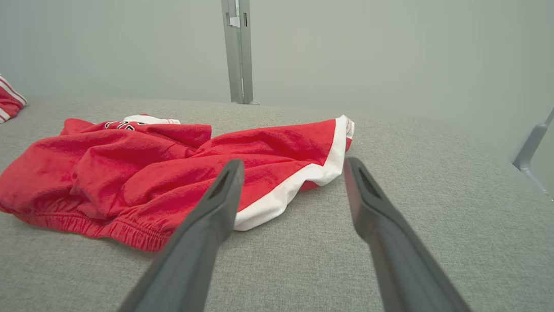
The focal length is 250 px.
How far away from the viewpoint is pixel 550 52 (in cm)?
63.5

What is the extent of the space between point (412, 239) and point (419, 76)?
80.0 centimetres

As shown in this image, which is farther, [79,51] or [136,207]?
[79,51]

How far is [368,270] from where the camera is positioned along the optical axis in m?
0.211

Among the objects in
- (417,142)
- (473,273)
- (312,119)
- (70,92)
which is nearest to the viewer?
(473,273)

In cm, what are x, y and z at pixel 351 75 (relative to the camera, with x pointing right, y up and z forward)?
(22.6, 24.3, 74.6)

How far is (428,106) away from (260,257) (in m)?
0.772

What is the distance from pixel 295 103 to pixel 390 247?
30.48 inches

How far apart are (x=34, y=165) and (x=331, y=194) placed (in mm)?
287

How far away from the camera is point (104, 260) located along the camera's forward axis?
0.215 metres

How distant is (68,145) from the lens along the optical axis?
24.6 centimetres

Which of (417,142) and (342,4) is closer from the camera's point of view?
(417,142)

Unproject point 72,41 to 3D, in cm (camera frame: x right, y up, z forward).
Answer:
(-64.7, 36.0, 77.8)

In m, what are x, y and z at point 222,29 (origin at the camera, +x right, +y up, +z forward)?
(-0.155, 0.362, 0.713)

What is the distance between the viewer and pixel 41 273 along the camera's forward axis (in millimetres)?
206

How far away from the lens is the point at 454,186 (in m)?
0.298

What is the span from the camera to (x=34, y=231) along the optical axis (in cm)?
23.5

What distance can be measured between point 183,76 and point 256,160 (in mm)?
657

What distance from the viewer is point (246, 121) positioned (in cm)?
41.5

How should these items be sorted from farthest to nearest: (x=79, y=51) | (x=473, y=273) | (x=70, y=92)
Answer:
(x=70, y=92)
(x=79, y=51)
(x=473, y=273)

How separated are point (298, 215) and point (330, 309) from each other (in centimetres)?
8.6

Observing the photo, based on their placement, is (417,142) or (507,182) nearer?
(507,182)

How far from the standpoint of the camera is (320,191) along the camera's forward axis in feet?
0.922
